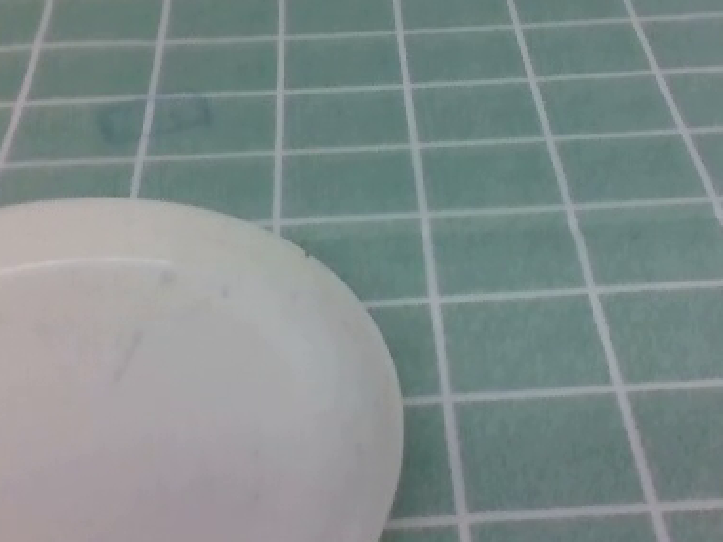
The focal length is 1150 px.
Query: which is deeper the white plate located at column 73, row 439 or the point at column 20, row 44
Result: the point at column 20, row 44
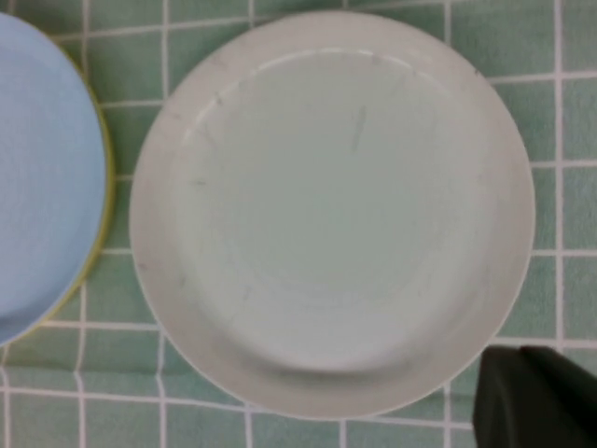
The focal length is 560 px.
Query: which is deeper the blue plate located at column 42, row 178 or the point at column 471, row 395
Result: the blue plate located at column 42, row 178
